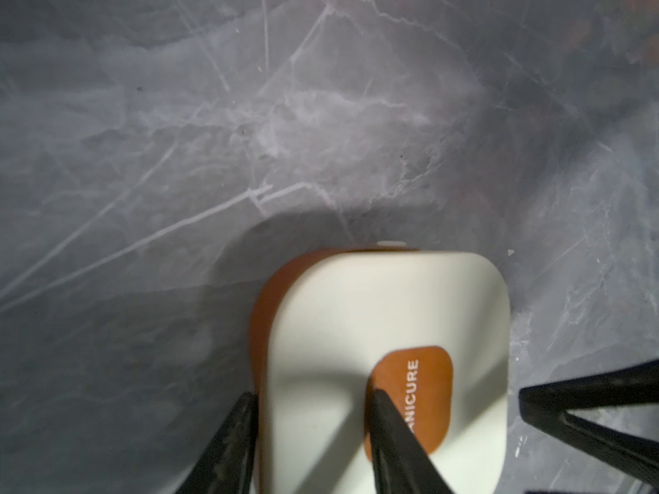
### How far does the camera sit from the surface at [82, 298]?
74 mm

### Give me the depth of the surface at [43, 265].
70 mm

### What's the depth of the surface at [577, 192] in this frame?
179 mm

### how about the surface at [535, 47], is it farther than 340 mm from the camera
no

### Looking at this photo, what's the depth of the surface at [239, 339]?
92 mm

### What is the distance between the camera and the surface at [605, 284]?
197 mm

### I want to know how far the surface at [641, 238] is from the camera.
220 mm

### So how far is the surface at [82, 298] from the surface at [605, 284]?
286 mm

